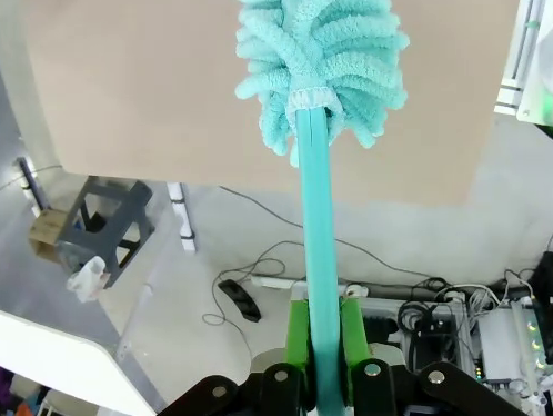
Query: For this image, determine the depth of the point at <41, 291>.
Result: That's 104.5 inches.
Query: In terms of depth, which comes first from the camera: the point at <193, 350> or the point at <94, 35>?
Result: The point at <94, 35> sits closer.
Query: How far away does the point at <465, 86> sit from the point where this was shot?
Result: Roughly 15.7 inches.
